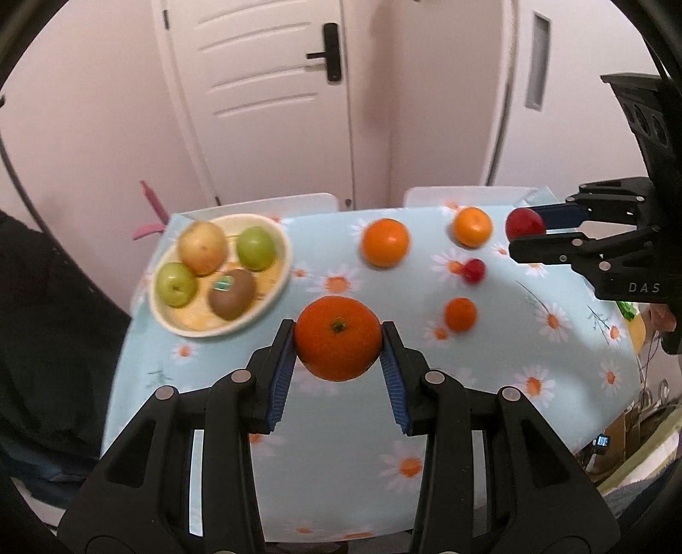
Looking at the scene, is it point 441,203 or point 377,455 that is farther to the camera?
point 441,203

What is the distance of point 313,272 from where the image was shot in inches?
12.85

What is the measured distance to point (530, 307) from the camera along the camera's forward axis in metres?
0.264

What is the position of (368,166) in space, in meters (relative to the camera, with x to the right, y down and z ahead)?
(0.136, -0.449, 1.153)

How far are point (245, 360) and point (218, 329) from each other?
0.043m

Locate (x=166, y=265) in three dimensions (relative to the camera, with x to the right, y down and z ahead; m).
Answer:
(-0.206, 0.002, 0.266)

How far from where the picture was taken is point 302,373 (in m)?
0.234

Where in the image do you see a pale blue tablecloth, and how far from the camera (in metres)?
(341, 448), 0.180 metres

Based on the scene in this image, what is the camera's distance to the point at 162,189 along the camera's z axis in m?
0.825

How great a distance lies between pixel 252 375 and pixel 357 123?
1132mm

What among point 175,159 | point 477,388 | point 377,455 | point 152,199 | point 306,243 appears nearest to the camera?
point 377,455

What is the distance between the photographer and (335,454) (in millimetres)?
177

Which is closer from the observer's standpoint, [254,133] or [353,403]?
[353,403]

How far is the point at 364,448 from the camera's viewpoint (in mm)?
179

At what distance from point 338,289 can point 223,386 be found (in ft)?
0.784

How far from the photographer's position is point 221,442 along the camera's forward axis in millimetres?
48

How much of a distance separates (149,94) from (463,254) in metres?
1.144

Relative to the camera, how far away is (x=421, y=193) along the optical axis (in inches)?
14.33
